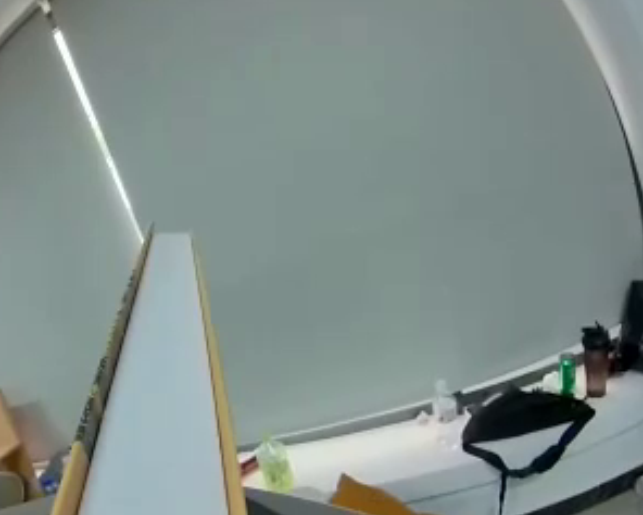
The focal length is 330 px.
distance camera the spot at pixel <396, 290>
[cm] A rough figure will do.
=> approx. 105 cm
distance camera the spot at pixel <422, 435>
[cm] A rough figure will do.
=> approx. 104 cm
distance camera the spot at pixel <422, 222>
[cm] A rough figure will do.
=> approx. 105 cm
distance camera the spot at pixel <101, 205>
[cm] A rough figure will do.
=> approx. 102 cm
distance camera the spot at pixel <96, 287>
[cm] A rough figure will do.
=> approx. 103 cm
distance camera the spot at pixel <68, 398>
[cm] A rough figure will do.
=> approx. 103 cm
